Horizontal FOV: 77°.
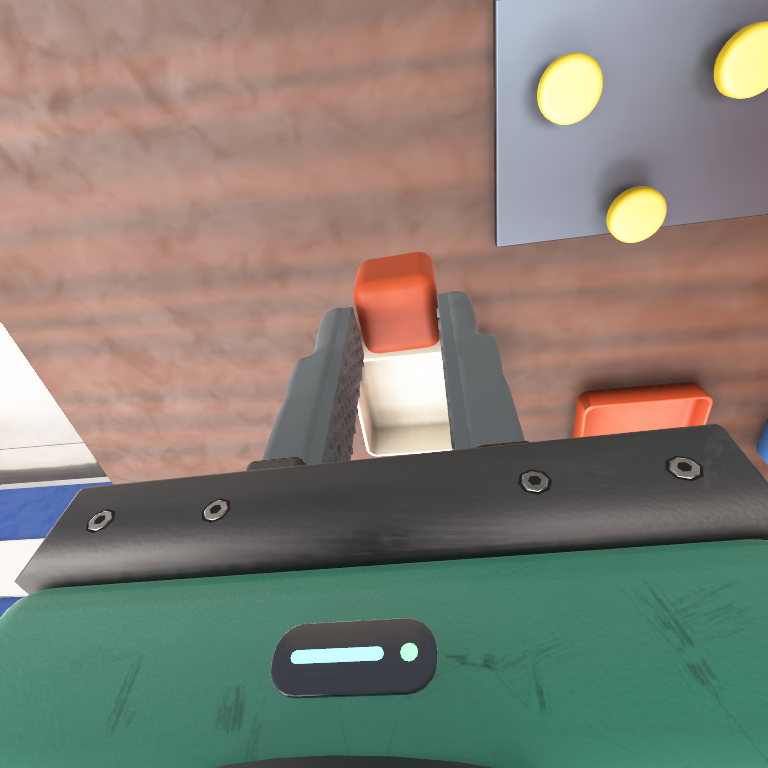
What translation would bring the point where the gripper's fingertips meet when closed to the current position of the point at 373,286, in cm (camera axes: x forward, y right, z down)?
(-0.7, -0.9, -1.2)

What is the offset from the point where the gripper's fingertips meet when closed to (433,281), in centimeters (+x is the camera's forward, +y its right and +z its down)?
(-0.7, 1.1, -1.4)

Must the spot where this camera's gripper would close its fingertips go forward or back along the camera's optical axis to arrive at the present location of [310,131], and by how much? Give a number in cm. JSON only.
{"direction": "forward", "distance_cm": 16.6}

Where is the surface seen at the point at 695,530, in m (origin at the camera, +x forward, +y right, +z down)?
(0.060, 0.039, 0.018)

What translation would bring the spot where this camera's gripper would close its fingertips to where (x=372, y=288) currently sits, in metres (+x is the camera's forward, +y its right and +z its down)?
(-0.007, -0.009, -0.011)

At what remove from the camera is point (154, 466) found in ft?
1.754

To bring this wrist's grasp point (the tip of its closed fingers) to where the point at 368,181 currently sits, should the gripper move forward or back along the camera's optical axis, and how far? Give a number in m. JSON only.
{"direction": "forward", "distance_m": 0.184}

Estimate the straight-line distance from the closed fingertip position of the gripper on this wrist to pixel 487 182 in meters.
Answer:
0.231

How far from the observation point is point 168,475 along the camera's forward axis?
0.542 m

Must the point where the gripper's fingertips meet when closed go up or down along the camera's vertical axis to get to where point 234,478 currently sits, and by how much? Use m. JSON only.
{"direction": "down", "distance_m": 0.036}

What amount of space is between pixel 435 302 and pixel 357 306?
0.026 meters

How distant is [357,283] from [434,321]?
2.9cm

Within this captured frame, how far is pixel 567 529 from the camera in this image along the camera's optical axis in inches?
2.50

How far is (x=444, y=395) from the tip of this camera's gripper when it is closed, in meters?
0.297

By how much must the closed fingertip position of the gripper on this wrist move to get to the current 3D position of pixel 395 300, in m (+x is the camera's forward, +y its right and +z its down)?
(-0.007, -0.001, -0.007)

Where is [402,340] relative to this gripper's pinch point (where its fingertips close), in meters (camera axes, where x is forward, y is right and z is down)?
(0.002, 0.001, 0.005)

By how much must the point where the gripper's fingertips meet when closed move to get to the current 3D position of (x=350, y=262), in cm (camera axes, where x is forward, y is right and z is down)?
(22.0, -3.2, -7.8)

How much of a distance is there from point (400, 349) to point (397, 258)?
0.032 m

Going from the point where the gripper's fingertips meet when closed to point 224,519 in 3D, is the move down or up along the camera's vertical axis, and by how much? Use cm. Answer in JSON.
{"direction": "down", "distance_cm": 4.1}

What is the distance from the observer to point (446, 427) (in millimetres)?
464
